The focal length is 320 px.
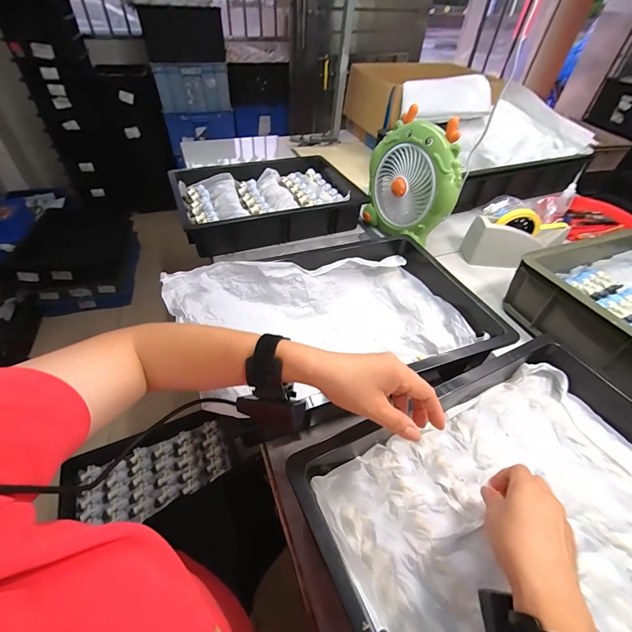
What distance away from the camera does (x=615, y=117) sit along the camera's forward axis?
1.674 m

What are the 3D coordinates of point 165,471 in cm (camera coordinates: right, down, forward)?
(-41.3, 42.3, 88.4)

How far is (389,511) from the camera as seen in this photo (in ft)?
1.180

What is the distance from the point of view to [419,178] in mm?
677

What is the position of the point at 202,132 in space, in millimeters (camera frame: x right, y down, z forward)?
(-887, -1434, 2443)

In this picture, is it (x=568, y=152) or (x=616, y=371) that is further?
(x=568, y=152)

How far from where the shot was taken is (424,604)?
30.6 centimetres

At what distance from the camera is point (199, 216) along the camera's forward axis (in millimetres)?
757

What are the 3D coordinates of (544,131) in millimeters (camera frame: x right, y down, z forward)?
(690, -560, 976)

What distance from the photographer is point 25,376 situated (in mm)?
230

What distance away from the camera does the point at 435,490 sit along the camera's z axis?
0.382 m

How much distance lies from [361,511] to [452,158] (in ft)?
1.964

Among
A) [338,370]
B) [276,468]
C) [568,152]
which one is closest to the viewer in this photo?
[338,370]

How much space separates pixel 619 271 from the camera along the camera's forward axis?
0.665 meters

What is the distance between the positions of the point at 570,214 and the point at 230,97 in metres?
2.278

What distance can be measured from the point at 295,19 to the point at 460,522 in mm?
2095

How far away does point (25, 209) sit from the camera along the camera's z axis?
6.583 feet

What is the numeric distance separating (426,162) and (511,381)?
447 millimetres

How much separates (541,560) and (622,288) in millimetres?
590

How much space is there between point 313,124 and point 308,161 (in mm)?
1589

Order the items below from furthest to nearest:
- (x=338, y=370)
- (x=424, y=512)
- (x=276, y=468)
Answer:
(x=276, y=468), (x=424, y=512), (x=338, y=370)

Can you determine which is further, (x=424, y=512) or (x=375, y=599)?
(x=424, y=512)

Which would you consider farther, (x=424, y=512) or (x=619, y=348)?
(x=619, y=348)
